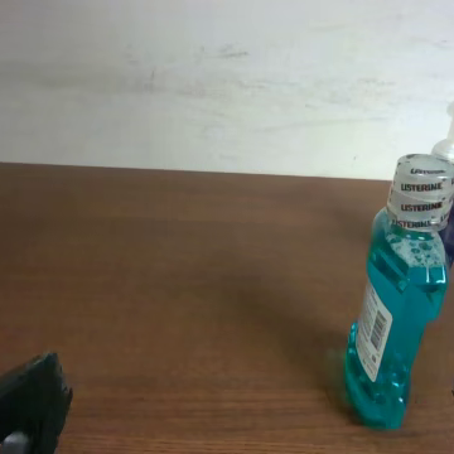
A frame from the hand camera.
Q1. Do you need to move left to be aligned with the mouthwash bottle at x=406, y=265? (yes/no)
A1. No

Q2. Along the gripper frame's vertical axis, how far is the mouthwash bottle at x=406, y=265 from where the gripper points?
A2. 34 millimetres down

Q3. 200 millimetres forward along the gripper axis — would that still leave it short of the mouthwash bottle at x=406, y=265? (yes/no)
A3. No

